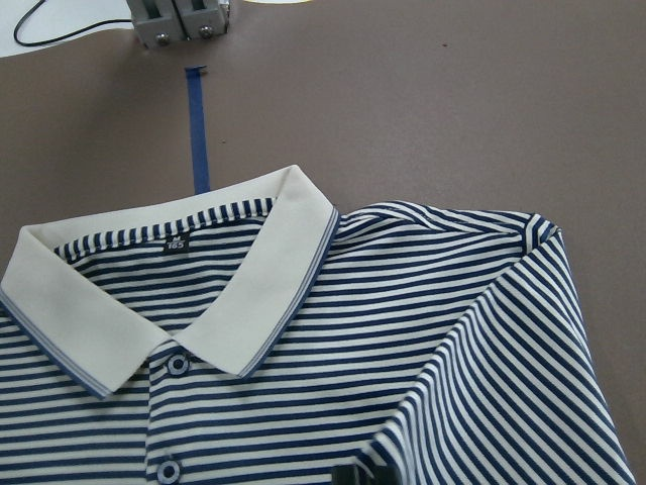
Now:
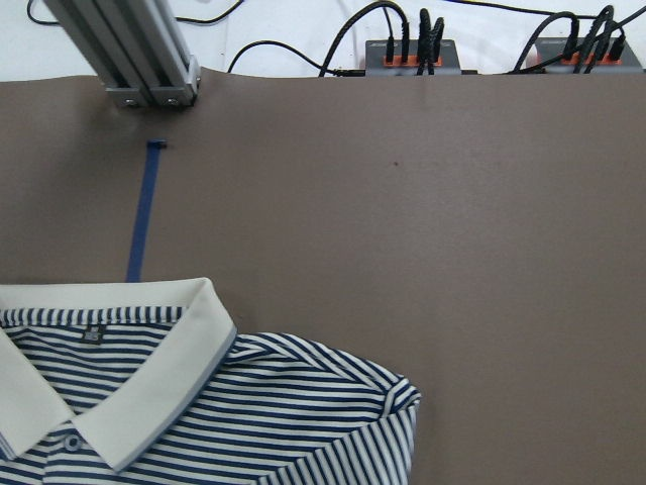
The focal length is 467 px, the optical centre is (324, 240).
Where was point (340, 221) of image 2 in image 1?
[410, 99]
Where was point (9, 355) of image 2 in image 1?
[80, 287]
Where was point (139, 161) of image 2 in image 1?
[182, 89]
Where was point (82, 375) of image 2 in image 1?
[170, 297]
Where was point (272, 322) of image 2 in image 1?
[370, 201]
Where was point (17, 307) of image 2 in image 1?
[80, 236]
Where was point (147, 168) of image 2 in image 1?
[192, 93]
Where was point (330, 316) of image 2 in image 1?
[431, 181]
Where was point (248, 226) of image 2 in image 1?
[316, 122]
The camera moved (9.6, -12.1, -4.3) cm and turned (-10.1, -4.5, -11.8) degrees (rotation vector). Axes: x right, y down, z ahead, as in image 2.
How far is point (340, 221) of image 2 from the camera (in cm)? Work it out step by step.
Match in image 1: (410, 99)
Lens distortion: small
Corrected for the turn = (410, 99) rotated by (10.1, 4.5, 11.8) degrees = (495, 27)
Shift in y = 27 - 221 = -194 px
Pixels from centre = 27 - 240 = -213 px
Depth = (focal length × move down - pixels from centre × move ahead) / shift = (467 × (-12.1) - (-213) × (-4.3)) / (-194) = (-5650.7 - 915.9) / (-194) = -6566.6 / (-194) = 33.8 cm
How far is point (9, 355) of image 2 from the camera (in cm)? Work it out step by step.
Match in image 1: (80, 287)
Lens distortion: small
Corrected for the turn = (80, 287) rotated by (10.1, 4.5, 11.8) degrees = (127, 159)
Shift in y = 159 - 355 = -196 px
Pixels from centre = 159 - 240 = -81 px
Depth = (focal length × move down - pixels from centre × move ahead) / shift = (467 × (-12.1) - (-81) × (-4.3)) / (-196) = (-5650.7 - 348.3) / (-196) = -5999 / (-196) = 30.6 cm
